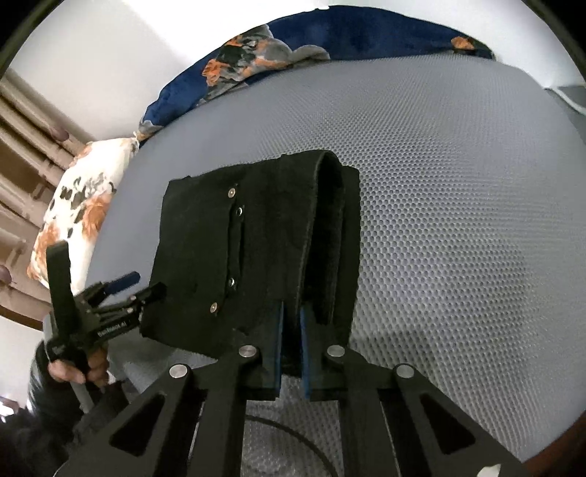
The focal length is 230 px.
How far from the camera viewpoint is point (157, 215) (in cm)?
35.4

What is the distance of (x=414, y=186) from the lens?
186 millimetres

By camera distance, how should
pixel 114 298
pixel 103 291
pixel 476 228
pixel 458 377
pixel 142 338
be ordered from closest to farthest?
pixel 458 377 < pixel 476 228 < pixel 103 291 < pixel 142 338 < pixel 114 298

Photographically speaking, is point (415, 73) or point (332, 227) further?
point (415, 73)

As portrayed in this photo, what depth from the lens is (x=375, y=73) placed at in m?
0.273

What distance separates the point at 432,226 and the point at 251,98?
0.408m

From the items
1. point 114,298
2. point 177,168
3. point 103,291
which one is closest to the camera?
point 103,291

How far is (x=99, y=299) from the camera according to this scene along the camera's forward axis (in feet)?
0.707

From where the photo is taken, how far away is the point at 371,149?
0.221 metres

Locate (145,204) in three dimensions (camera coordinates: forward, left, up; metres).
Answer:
(0.400, 0.307, 0.094)

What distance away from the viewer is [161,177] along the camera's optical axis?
0.407m

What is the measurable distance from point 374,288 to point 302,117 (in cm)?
25.5

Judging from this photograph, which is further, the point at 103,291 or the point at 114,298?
the point at 114,298

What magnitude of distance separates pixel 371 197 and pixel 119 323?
0.281 m

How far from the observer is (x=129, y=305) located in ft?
0.625

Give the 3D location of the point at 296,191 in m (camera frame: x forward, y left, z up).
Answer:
(0.157, -0.004, 0.041)

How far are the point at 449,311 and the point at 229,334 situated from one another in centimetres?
18.5

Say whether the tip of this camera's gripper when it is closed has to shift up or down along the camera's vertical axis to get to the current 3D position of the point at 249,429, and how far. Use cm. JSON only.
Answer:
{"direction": "down", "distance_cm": 13.1}

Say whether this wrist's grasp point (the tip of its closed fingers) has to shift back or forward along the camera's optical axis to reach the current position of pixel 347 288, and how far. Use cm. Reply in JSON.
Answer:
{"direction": "forward", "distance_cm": 4.3}

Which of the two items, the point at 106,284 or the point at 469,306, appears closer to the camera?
the point at 469,306

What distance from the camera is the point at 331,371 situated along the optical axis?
0.070 m

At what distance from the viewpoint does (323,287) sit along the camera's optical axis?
0.555ft

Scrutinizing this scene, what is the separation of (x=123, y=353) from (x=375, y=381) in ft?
1.279

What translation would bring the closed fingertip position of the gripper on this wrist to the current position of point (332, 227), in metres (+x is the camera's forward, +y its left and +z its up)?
(0.054, -0.033, 0.054)

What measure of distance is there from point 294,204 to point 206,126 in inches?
15.48

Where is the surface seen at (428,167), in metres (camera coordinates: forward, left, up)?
(0.186, -0.138, 0.081)

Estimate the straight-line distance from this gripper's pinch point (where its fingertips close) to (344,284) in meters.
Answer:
0.060
